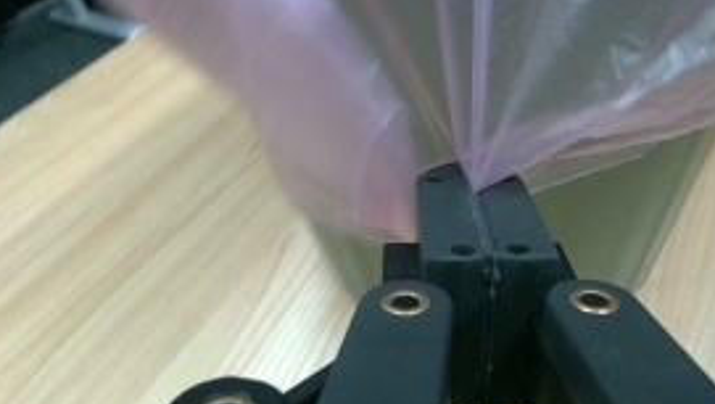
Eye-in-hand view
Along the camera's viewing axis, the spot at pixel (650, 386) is 57mm out.
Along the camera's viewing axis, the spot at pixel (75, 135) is 384mm out.
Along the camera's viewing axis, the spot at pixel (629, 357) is 62mm out.
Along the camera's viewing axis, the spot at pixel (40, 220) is 331mm out.
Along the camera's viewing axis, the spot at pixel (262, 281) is 272mm out.
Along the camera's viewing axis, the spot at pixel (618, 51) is 115mm out.
